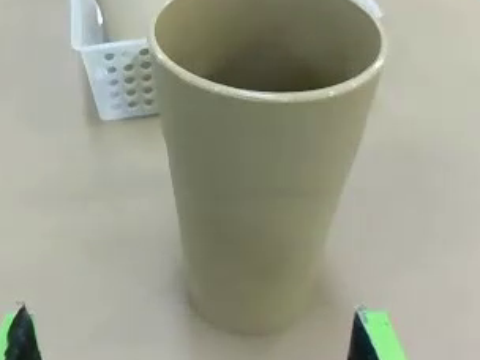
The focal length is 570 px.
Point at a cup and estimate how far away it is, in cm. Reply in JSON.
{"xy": [269, 62], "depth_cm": 25.5}
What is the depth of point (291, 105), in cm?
16.8
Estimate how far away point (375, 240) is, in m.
0.326
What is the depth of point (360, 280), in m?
0.306
